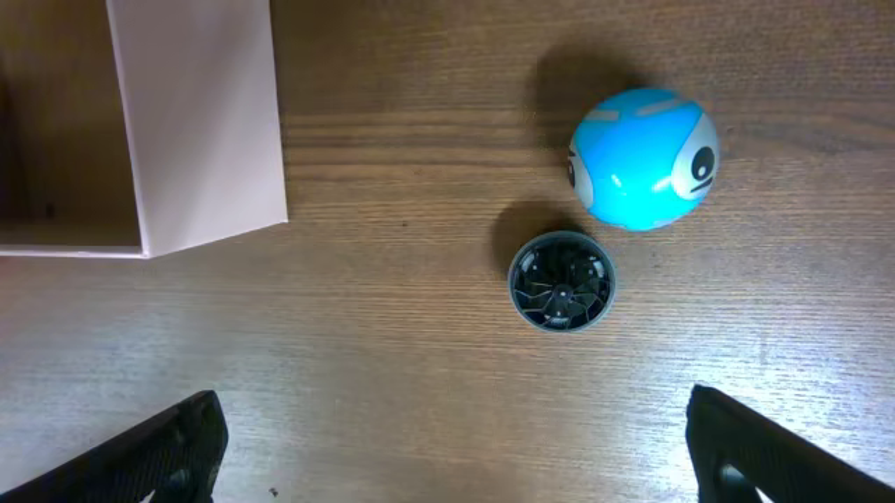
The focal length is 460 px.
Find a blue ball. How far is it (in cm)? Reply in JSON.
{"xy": [645, 161], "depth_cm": 17.5}
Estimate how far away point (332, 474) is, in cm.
30.2
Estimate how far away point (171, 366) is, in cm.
30.8
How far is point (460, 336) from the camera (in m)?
0.265
